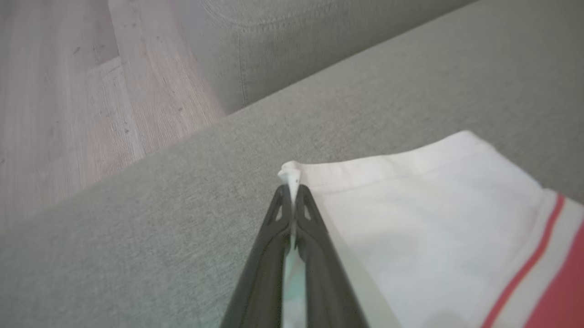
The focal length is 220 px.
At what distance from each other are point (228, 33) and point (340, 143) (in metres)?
0.226

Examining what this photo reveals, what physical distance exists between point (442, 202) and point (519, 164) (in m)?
0.056

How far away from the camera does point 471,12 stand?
0.201 m

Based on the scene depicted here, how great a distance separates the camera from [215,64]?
310 mm

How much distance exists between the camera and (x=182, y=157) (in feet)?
0.519

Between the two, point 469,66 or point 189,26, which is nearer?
point 469,66

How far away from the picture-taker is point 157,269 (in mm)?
120

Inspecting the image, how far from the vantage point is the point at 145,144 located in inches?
23.71

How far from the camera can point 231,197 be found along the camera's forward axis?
0.134 metres

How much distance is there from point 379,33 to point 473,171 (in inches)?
10.27

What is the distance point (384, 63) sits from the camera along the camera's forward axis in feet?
0.587

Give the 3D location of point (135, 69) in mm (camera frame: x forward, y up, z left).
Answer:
(709, 340, 508)

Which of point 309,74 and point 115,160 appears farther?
point 115,160

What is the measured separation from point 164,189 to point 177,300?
6.9 centimetres

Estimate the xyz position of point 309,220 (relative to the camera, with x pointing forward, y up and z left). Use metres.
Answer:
(0.082, -0.017, -0.007)

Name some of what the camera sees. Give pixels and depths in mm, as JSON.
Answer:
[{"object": "white sleeve", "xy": [410, 205], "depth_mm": 115}]

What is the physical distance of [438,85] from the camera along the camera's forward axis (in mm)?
155

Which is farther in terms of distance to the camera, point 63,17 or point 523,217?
point 63,17
